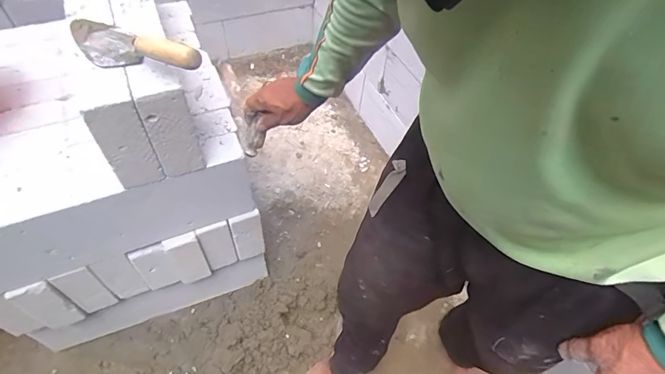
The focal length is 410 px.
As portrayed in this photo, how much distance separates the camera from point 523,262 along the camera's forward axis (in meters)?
0.41

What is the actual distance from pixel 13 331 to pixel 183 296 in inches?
14.32

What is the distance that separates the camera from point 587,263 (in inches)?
14.80

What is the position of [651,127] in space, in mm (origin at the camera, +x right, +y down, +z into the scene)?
(161, -30, 206)

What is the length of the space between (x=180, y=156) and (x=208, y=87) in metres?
0.25

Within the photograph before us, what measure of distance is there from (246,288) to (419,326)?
1.678 feet

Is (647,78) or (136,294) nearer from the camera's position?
(647,78)

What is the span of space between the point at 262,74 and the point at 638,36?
1.75 meters

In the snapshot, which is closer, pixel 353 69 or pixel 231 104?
pixel 353 69

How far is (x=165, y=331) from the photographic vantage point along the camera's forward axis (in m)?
1.15

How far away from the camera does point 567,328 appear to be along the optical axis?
50.3 cm

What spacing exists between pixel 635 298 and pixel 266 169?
3.938 feet

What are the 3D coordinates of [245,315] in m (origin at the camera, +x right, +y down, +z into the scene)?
(-0.235, 0.347, 1.122)

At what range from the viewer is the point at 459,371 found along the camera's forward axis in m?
1.07

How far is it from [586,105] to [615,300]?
0.996 ft

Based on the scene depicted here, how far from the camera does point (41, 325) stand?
3.076 ft

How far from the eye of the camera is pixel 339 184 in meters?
1.47

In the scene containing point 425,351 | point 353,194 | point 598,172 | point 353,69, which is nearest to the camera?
point 598,172

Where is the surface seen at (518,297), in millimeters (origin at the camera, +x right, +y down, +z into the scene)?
(222, 132, 493)

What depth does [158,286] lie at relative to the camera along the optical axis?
3.344 ft

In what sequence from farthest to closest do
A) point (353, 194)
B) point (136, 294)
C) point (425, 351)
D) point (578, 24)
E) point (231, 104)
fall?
point (353, 194) > point (425, 351) > point (136, 294) > point (231, 104) > point (578, 24)

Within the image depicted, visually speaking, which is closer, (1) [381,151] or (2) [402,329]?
(2) [402,329]

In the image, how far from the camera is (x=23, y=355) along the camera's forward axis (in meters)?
1.04
